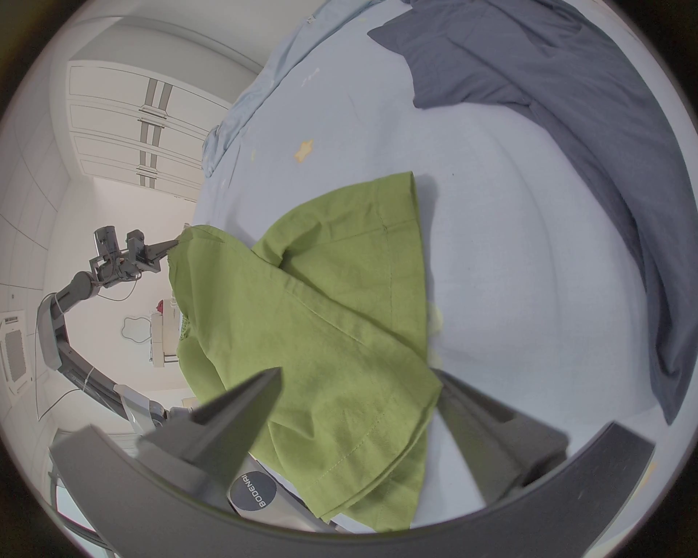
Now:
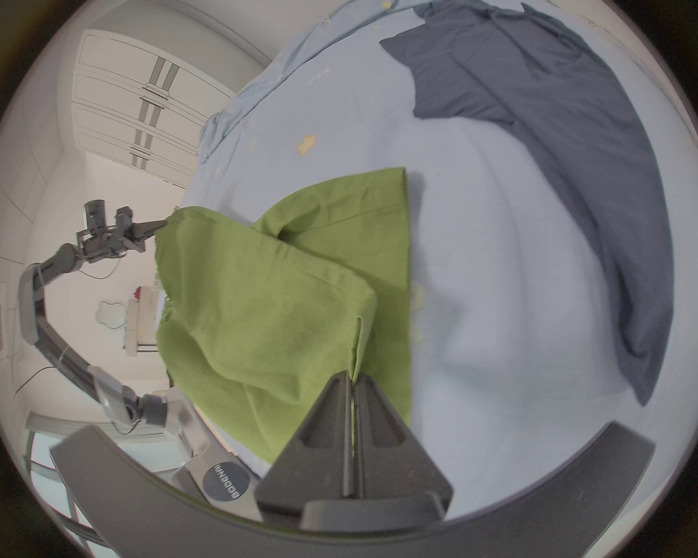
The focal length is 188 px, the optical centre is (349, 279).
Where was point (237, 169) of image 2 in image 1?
[240, 182]
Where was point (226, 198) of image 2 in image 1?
[232, 212]
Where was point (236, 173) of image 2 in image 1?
[239, 186]
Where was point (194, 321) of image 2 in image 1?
[208, 345]
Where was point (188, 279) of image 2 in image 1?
[200, 299]
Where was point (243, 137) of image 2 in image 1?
[243, 148]
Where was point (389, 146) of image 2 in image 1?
[391, 144]
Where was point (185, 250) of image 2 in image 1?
[195, 270]
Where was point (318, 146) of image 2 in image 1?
[316, 152]
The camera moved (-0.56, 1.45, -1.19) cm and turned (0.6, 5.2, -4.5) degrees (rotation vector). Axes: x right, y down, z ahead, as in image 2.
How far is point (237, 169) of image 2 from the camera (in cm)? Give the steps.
Match in image 1: (240, 182)
Lens distortion: too large to triangulate
Depth by eye ≈ 33.4 cm
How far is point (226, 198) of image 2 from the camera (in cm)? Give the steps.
Match in image 1: (232, 212)
Lens distortion: too large to triangulate
Depth by eye ≈ 32.7 cm
